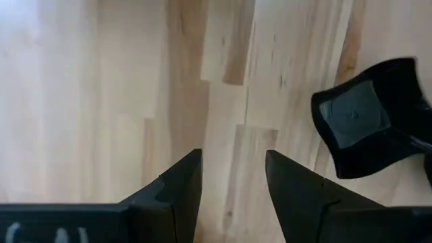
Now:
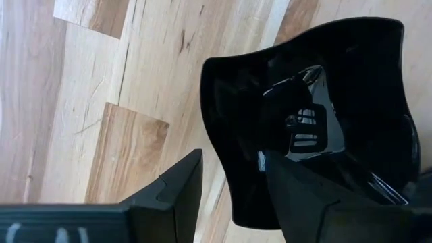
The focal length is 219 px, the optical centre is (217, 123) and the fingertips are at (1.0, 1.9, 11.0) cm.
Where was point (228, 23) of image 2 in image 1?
[307, 66]
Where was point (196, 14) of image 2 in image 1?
[287, 65]
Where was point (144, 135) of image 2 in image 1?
[263, 140]
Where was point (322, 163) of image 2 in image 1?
[377, 137]
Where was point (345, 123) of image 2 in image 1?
[389, 110]
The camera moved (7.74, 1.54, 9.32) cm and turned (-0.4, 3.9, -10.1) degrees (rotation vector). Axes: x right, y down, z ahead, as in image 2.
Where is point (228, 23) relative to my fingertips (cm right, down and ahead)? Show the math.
Same point in image 1: (307, 66)
Lens distortion: small
Corrected for the turn = (307, 66) rotated by (0.4, -3.9, 10.1) degrees = (299, 81)
Shift in x = 299 - 228 = 71 px
Pixels from centre = 299 - 217 = 82 px
Depth = (focal length * move right - pixels from centre * move ahead) / shift = (219 * 7.74 - 82 * 9.32) / 71 = (1695.06 - 764.24) / 71 = 930.82 / 71 = 13.1 cm
Right of the camera = (x - centre x) * depth / focal length = (228 - 217) * 13.1 / 219 = 0.7 cm
Down from the camera = (y - centre y) * depth / focal length = (23 - 123) * 13.1 / 219 = -6.0 cm
Offset = (right, down, depth) - fingertips = (0.7, -6.0, 13.1) - (1.0, 1.9, 11.0) = (-0.3, -7.9, 2.1) cm
If I closed now, would that point be between the fingertips? no
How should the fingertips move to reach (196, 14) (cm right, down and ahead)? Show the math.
Same point in image 1: (287, 65)
Lens distortion: small
Corrected for the turn = (287, 65) rotated by (0.4, -3.9, 10.1) degrees = (280, 76)
Shift in x = 280 - 196 = 84 px
Pixels from centre = 280 - 217 = 63 px
Depth = (focal length * move right - pixels from centre * move ahead) / shift = (219 * 7.74 - 63 * 9.32) / 84 = (1695.06 - 587.16) / 84 = 1107.9 / 84 = 13.2 cm
Right of the camera = (x - centre x) * depth / focal length = (196 - 217) * 13.2 / 219 = -1.3 cm
Down from the camera = (y - centre y) * depth / focal length = (14 - 123) * 13.2 / 219 = -6.6 cm
Offset = (right, down, depth) - fingertips = (-1.3, -6.6, 13.2) - (1.0, 1.9, 11.0) = (-2.3, -8.5, 2.2) cm
If I closed now, would that point be between the fingertips? no
